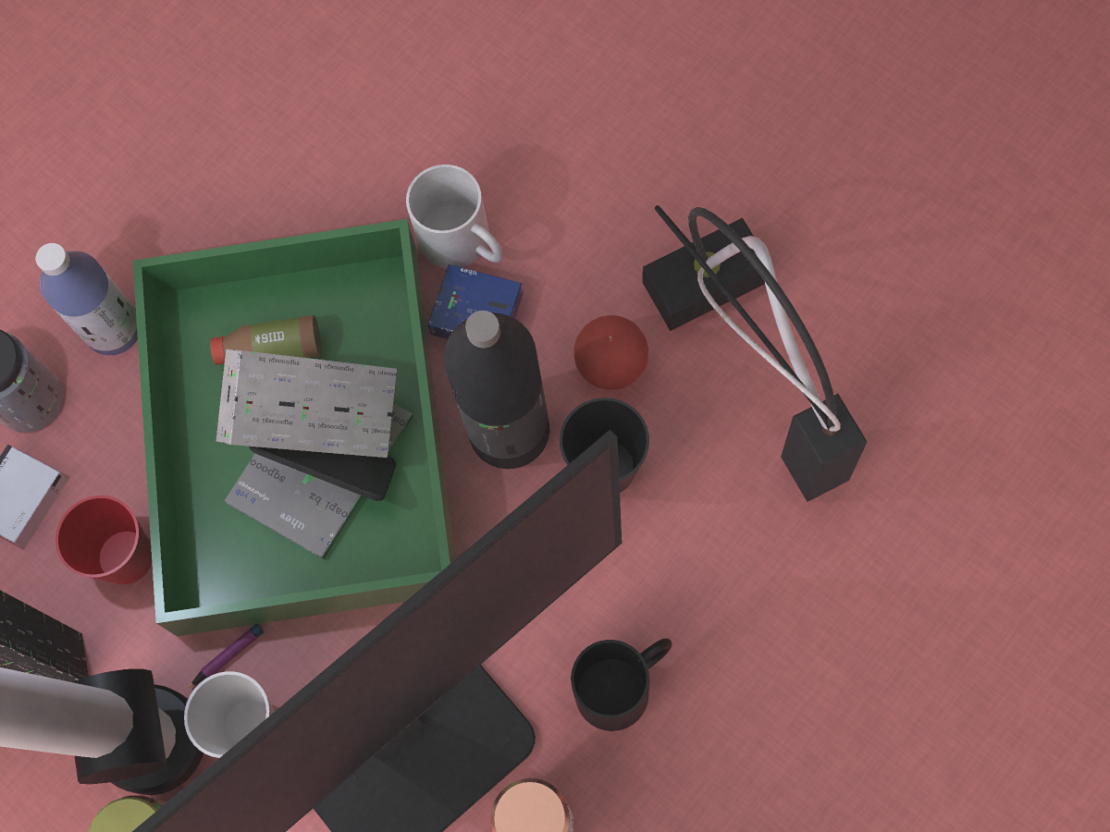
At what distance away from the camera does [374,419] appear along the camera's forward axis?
1.650 meters

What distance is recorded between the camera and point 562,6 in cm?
187.5

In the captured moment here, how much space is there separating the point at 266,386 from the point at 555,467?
322mm

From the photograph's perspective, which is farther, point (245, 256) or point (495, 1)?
point (495, 1)

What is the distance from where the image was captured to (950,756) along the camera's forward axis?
5.213 ft

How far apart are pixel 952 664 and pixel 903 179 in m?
0.544

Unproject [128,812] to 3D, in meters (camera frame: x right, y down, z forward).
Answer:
(-0.401, 0.373, 1.496)

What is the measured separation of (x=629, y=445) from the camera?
168.4cm

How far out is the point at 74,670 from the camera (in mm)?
1615

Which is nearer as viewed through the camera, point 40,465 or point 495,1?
point 40,465

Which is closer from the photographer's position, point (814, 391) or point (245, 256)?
point (814, 391)

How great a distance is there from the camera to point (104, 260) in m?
1.804

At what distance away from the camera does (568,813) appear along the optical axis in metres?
1.487

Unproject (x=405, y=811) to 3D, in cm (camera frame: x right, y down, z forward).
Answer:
(-14.9, 39.5, 158.9)

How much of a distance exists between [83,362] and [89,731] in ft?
1.663

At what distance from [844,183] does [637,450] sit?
402mm

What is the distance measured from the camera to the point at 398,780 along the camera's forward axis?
1.599 metres

